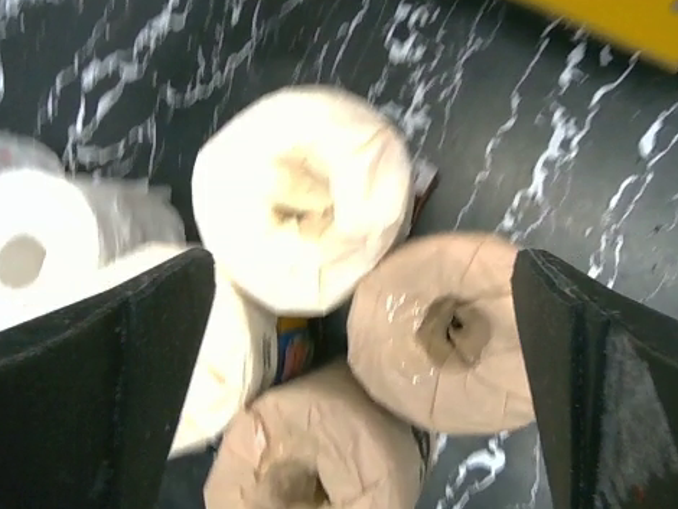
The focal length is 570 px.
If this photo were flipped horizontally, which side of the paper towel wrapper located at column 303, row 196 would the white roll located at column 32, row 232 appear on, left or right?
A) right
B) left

A

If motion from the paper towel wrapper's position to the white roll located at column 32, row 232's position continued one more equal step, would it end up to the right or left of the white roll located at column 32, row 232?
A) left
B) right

A

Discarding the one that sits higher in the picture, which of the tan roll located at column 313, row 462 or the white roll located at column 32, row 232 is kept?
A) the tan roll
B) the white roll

A

